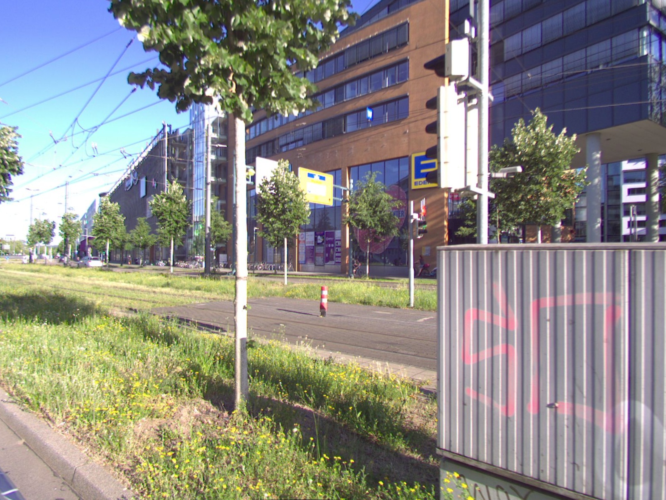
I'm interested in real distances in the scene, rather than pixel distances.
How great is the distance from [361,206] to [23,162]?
21.0 metres

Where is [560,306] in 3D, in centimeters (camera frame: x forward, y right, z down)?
(1295, 679, 164)

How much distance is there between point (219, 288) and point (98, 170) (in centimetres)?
1181

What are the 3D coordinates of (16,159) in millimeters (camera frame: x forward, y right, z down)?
(11248, -8998, -2503)

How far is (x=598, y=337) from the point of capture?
29.8 feet

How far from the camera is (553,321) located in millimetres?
11423

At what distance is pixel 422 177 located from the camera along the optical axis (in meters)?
35.8

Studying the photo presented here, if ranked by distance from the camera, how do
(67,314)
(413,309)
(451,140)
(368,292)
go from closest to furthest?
(451,140) < (67,314) < (413,309) < (368,292)

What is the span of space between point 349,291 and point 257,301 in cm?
368

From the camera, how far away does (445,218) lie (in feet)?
115

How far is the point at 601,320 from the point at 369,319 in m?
5.68

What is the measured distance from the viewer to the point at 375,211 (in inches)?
1216

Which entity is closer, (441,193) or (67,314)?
(67,314)

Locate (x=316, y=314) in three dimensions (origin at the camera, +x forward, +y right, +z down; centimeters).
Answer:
(1173, -48, 178)

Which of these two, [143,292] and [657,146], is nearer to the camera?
[143,292]

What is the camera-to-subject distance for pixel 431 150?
452cm

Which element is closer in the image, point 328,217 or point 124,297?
point 124,297

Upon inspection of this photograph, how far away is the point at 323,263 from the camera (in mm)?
43915

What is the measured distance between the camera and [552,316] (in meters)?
11.9

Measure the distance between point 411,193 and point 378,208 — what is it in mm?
7347

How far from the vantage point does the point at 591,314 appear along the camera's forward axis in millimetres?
12060

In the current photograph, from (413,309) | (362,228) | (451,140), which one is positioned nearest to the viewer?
(451,140)

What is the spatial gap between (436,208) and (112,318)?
29527mm
